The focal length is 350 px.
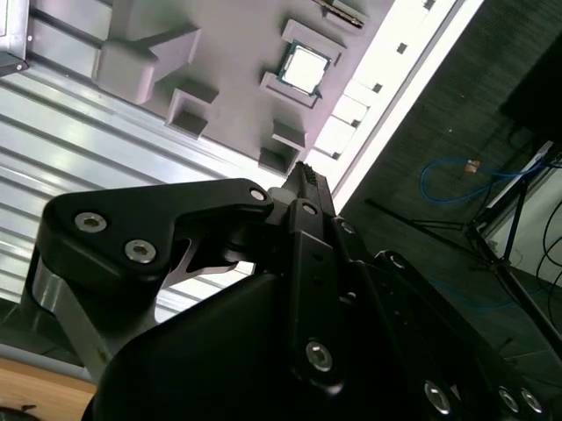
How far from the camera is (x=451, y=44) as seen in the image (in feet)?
1.028

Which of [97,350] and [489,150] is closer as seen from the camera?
[97,350]

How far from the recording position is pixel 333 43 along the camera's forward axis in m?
0.301

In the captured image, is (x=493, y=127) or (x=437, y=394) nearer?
(x=437, y=394)

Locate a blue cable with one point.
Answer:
[448, 184]

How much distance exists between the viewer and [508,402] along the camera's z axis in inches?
3.19

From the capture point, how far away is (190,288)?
1.605ft

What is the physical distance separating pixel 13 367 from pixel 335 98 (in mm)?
1032

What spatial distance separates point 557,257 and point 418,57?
4.675ft

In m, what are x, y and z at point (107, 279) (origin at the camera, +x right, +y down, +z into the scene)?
(-0.035, 0.015, 0.070)

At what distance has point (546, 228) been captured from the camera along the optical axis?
49.64 inches

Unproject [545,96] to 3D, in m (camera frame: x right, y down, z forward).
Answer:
(0.863, -0.363, 1.116)

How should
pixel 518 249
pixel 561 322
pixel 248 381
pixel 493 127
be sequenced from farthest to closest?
pixel 561 322 > pixel 518 249 > pixel 493 127 > pixel 248 381

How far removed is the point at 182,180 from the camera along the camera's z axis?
1.309ft

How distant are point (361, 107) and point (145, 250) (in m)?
0.312

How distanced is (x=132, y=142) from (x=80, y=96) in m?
0.065

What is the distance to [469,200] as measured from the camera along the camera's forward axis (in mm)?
1362

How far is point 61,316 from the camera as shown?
0.260 feet
